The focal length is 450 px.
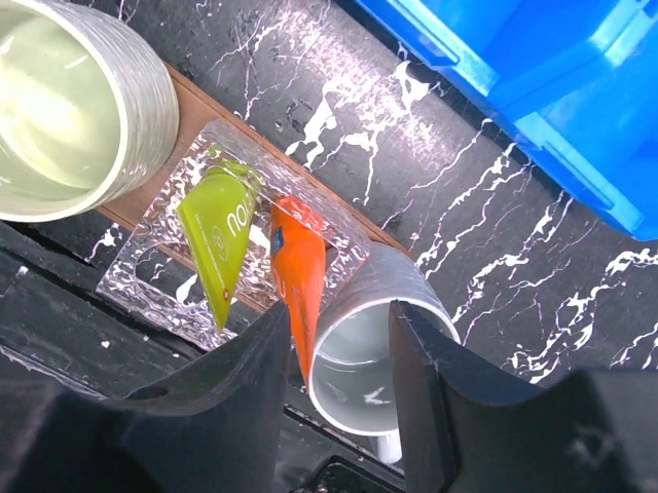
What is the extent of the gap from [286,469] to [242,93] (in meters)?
0.329

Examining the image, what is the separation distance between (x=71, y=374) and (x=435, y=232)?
30.5 cm

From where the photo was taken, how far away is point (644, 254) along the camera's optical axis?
1.251ft

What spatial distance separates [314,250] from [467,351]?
0.115 m

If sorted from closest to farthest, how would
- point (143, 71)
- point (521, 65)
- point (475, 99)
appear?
point (143, 71) < point (521, 65) < point (475, 99)

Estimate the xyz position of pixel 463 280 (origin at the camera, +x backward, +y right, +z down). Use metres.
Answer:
(-0.366, 0.112, 0.029)

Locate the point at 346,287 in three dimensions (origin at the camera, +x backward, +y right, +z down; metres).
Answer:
(-0.255, 0.011, 0.023)

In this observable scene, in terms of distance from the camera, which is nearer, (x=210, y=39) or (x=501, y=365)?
(x=210, y=39)

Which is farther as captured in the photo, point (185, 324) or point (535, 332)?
point (535, 332)

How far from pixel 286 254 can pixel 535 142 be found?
18.4cm

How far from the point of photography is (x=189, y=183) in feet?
0.679

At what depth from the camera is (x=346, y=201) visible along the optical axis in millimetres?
332

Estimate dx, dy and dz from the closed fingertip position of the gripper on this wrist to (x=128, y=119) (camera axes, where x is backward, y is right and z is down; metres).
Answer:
(-0.040, -0.082, -0.072)

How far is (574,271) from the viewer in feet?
1.241

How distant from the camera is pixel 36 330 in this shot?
13.22 inches

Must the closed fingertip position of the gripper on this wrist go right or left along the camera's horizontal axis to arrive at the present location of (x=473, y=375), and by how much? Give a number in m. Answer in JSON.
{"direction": "right", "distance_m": 0.028}

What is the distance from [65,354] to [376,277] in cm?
25.4

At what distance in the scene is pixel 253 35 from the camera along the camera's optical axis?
28.8 centimetres

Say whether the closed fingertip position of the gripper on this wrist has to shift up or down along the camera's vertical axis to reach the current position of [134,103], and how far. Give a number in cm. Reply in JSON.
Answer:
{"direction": "up", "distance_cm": 8.2}

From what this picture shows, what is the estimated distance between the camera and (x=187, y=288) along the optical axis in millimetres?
338

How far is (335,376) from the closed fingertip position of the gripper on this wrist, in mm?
171

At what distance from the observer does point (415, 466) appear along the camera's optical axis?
0.312 feet

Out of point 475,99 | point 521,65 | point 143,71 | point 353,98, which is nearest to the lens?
point 143,71

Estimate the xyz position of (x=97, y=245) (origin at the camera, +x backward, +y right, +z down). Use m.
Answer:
(-0.319, -0.163, 0.000)

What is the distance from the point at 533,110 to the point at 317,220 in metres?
0.146

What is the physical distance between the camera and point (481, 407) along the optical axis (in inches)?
2.06
